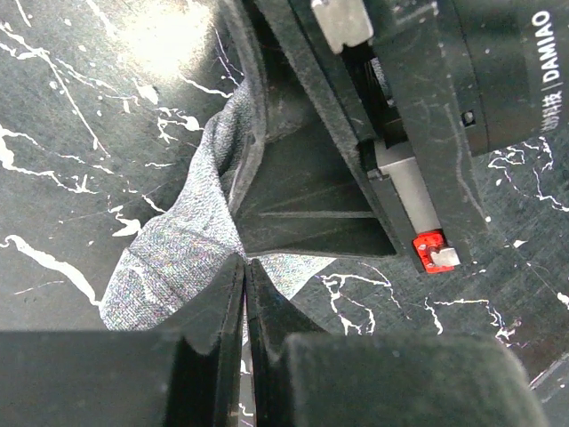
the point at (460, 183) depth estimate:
91 mm
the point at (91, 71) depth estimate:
153 mm
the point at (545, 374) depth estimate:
276 mm
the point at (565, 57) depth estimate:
79 mm
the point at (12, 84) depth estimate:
147 mm
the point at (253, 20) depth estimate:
84 mm
